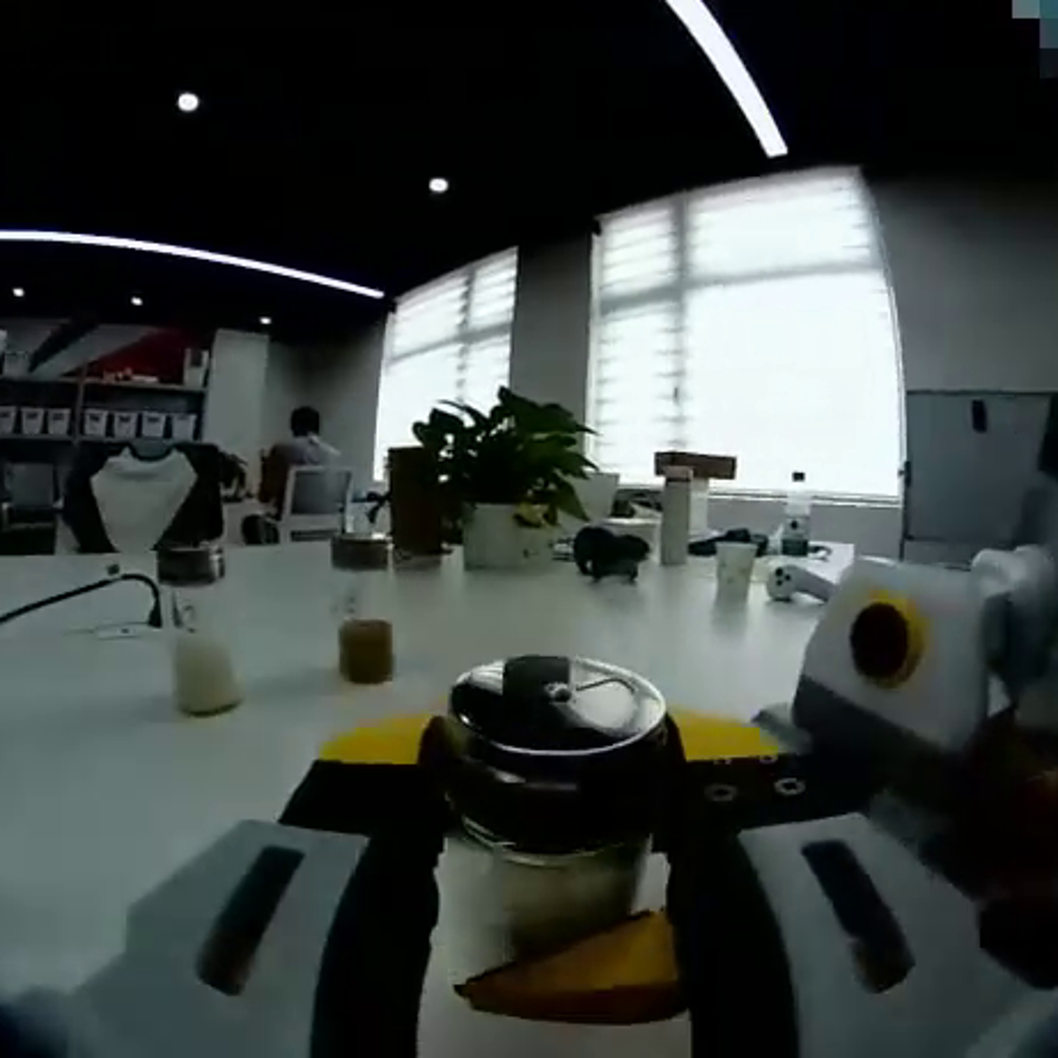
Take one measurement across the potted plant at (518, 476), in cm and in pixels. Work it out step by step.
True size ≈ 31.8 cm
Edges: (493, 409), (548, 558)
Size in the image = √((548 - 493)² + (558 - 409)²) = 159 px
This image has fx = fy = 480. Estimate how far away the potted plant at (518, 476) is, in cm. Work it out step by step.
Distance = focal length × true size / size in the image = 480 × 31.8 / 159 = 96.0 cm
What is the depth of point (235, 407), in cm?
409.3
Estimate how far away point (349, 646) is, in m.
0.363
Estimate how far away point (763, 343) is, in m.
2.125
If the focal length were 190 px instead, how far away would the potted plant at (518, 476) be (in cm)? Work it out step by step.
Distance = focal length × true size / size in the image = 190 × 31.8 / 159 = 38.0 cm
